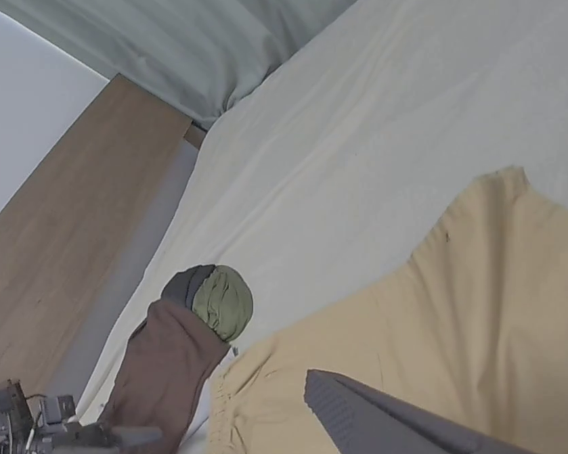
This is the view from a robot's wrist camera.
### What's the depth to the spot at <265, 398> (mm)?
Depth: 401 millimetres.

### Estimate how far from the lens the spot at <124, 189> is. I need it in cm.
Maybe 113.7 centimetres.

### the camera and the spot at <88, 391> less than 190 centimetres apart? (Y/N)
Y.

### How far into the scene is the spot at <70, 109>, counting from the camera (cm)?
113.1 centimetres.

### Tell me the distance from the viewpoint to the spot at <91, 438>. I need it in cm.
The spot at <91, 438> sits about 32.0 centimetres away.

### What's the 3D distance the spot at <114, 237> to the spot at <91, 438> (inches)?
It comes to 32.9 inches.

